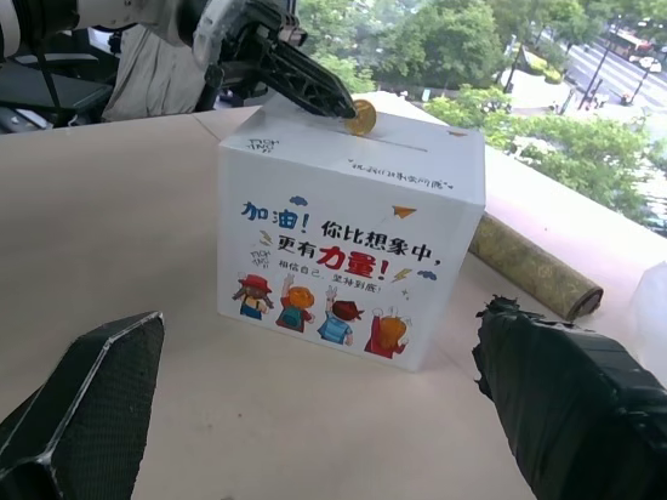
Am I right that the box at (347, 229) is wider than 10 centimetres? Yes
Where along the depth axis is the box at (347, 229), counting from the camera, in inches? Roughly 11.7 inches
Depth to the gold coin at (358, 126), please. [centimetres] Roughly 32.8 centimetres
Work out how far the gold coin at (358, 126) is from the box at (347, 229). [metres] Roughly 0.082 metres
